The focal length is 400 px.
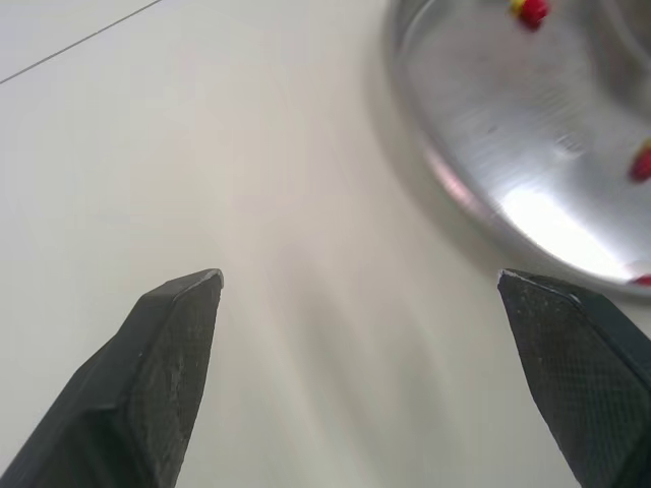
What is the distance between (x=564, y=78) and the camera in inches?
6.84

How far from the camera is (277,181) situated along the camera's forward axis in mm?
176

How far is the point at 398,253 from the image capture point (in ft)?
0.516

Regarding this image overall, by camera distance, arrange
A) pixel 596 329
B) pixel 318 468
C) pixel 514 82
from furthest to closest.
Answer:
pixel 514 82, pixel 318 468, pixel 596 329

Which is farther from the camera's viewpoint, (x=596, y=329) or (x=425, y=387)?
(x=425, y=387)

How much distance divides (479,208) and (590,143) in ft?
0.189

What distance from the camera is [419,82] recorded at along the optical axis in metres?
0.177

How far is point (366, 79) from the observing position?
184 mm

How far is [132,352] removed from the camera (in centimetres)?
6.0

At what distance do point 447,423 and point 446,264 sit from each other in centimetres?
5.6

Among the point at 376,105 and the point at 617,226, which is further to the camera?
the point at 376,105

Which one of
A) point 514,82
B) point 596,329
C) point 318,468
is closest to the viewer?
point 596,329

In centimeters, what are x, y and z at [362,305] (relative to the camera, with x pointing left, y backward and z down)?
(-1.3, -15.3, 2.3)

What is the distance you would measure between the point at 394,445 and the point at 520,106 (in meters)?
0.148

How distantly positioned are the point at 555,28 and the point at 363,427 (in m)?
0.190

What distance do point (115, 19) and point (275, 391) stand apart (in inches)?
8.95

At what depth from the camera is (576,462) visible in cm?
7.1

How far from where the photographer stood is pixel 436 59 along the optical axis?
0.592 ft

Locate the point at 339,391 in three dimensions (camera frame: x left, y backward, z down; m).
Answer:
(-0.004, -0.144, 0.053)

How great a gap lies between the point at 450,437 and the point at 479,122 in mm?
127

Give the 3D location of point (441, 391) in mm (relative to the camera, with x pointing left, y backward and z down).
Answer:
(-39, -137, 51)

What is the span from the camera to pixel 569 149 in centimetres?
16.5

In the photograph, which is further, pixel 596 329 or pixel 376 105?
pixel 376 105
